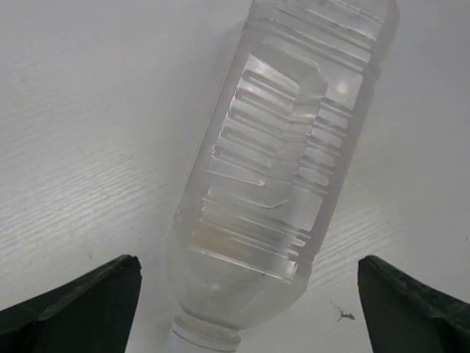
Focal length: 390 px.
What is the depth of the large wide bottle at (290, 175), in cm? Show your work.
True size ≈ 7.6 cm
Endpoints: (201, 143), (339, 193)
Size in pixels = √((339 − 201)² + (193 − 143)²) = 147 px
Distance from the camera = focal length × true size ÷ size in pixels = 390 × 7.6 ÷ 147 = 20.2 cm
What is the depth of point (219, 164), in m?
0.197
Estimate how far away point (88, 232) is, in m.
0.249
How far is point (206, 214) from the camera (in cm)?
19.4
